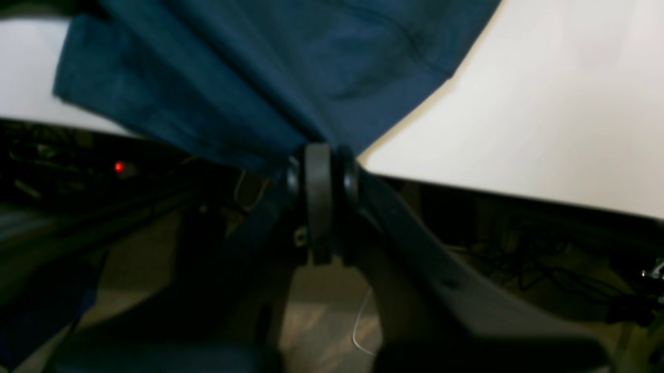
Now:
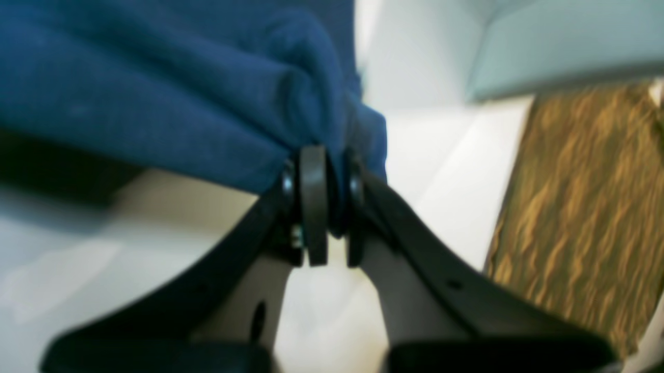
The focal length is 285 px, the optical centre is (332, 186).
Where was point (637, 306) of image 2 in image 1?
out of view
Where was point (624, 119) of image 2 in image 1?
out of view
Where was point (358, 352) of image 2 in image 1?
[655, 94]
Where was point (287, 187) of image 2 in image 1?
on the gripper
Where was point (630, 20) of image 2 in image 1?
out of view
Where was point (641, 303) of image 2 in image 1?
out of view
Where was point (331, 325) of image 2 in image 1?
[623, 49]
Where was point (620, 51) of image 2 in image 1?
out of view
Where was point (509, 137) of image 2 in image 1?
out of view
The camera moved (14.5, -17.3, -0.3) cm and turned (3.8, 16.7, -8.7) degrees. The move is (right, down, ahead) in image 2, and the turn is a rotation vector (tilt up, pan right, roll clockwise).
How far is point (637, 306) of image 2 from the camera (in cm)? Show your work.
In image 1: out of view, so can't triangulate
Estimated depth ≈ 56.1 cm
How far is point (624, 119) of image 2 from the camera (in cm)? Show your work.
In image 1: out of view, so can't triangulate
Estimated depth ≈ 45.9 cm
